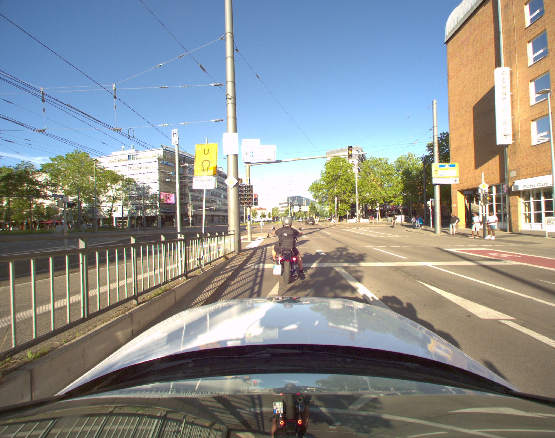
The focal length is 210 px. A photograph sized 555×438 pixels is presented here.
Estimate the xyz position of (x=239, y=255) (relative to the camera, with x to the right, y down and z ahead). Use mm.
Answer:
(-1624, 1444, 8137)

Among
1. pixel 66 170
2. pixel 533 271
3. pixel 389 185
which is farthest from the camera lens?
pixel 389 185

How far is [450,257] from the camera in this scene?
25.1 feet

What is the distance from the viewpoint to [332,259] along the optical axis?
7691mm

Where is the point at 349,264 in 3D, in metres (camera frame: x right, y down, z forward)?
(2.27, 1.53, 6.88)

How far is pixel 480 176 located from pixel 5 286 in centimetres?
2814

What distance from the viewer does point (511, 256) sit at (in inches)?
310

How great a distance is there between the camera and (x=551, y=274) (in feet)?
17.6

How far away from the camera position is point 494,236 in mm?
13366

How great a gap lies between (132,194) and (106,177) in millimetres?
16477

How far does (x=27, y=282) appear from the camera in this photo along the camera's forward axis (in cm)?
437

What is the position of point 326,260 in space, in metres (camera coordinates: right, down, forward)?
(1.64, 1.53, 7.55)

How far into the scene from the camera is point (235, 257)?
769 cm

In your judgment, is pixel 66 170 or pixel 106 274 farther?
pixel 66 170

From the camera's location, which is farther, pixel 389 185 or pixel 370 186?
pixel 389 185

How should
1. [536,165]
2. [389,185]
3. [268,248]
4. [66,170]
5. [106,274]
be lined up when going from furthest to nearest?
[389,185]
[66,170]
[536,165]
[268,248]
[106,274]

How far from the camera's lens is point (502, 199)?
16773 mm

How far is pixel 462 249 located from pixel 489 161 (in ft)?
45.2

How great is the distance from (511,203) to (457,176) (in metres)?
3.97

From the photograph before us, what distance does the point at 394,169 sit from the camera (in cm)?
6217

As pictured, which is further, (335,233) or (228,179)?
(335,233)

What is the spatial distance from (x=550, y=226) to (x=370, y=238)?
977cm

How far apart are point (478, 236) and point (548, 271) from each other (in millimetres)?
10632
